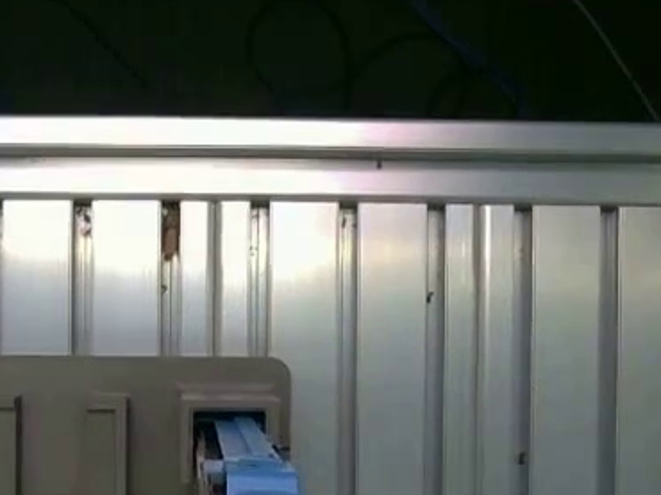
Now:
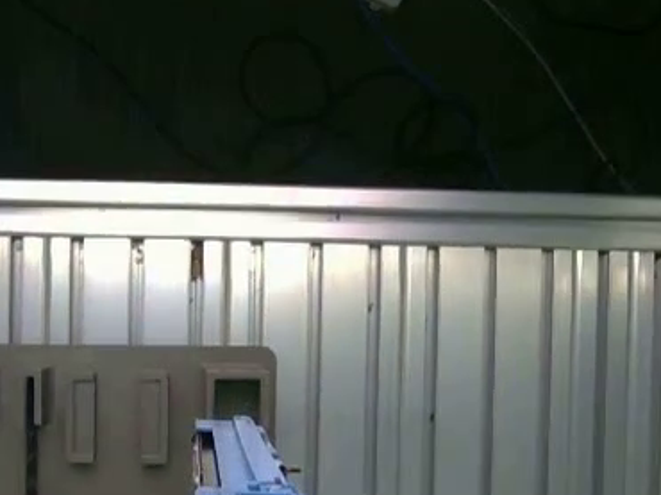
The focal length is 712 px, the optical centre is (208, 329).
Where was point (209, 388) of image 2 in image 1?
[186, 425]
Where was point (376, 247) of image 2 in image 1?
[437, 208]
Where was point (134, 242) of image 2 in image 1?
[78, 205]
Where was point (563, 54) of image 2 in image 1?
[618, 13]
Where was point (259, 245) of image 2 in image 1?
[264, 207]
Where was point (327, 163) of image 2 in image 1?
hidden
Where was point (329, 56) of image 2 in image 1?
[349, 20]
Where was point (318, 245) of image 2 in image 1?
[351, 206]
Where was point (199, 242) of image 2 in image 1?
[174, 203]
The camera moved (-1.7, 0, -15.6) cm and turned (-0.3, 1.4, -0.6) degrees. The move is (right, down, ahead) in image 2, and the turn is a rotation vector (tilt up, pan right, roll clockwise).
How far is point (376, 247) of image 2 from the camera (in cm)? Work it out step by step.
Same point in image 1: (437, 208)
Lens distortion: small
With the camera's turn undone = (437, 208) rotated by (0.3, -1.4, 0.6) degrees = (419, 207)
Shift in x = 419 - 376 = 43 px
Pixels from centre = 419 - 208 = 211 px
Depth = (focal length * move right - pixels from centre * move ahead) / shift = (712 * (-1.7) - 211 * (-15.6)) / 43 = (-1210.4 - (-3291.6)) / 43 = 2081.2 / 43 = 48.4 cm
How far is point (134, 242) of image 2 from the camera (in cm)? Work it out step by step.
Same point in image 1: (78, 205)
Lens distortion: small
With the camera's turn undone = (78, 205) rotated by (0.3, -1.4, 0.6) degrees = (61, 199)
Shift in x = 61 - 134 = -73 px
Pixels from centre = 61 - 208 = -147 px
Depth = (focal length * move right - pixels from centre * move ahead) / shift = (712 * (-1.7) - (-147) * (-15.6)) / (-73) = (-1210.4 - 2293.2) / (-73) = -3503.6 / (-73) = 48.0 cm
